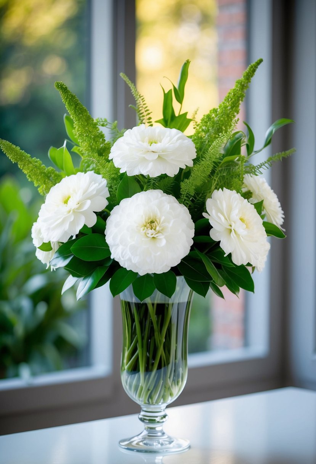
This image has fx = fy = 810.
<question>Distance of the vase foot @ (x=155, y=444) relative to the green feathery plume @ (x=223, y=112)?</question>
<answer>My estimate is 48.6 centimetres.</answer>
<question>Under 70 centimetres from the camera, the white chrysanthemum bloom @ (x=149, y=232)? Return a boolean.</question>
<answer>false</answer>
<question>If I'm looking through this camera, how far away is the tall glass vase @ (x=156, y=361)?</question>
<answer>About 113.1 centimetres from the camera.</answer>
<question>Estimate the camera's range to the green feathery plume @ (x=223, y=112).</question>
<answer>About 114.8 centimetres.</answer>
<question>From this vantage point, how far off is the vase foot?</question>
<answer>116.9 centimetres from the camera.</answer>
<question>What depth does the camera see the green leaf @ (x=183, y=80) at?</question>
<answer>Roughly 119.2 centimetres from the viewpoint.</answer>
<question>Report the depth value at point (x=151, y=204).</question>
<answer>The depth is 104.5 centimetres.</answer>
